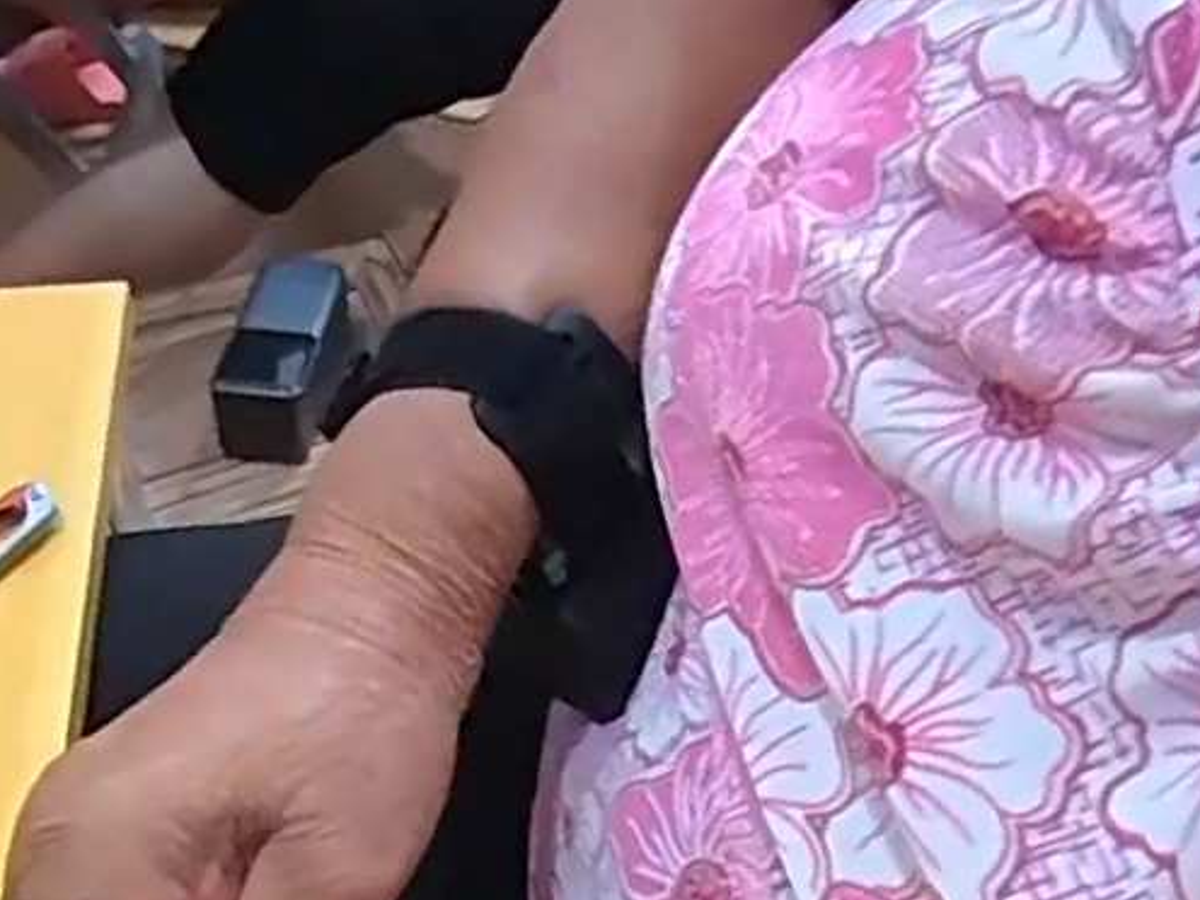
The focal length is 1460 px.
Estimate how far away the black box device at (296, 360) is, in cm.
86.5
